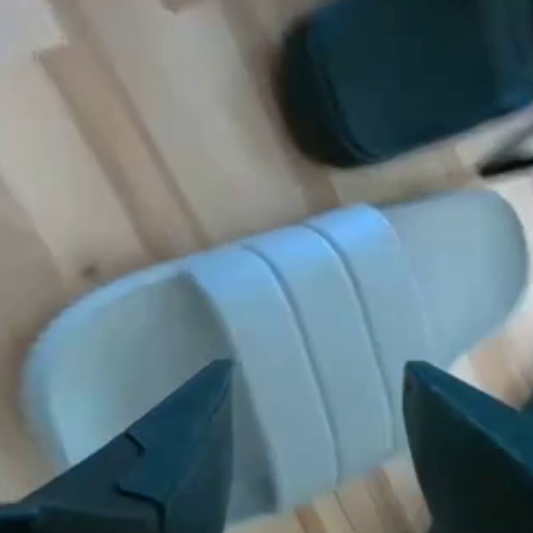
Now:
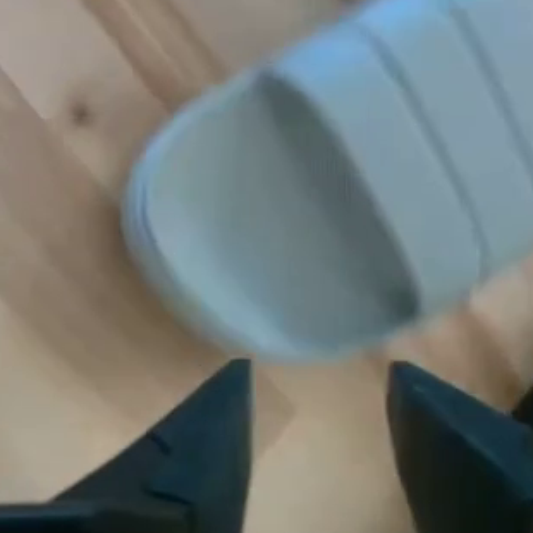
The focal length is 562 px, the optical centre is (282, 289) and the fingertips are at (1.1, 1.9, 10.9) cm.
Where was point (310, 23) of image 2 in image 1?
[271, 221]
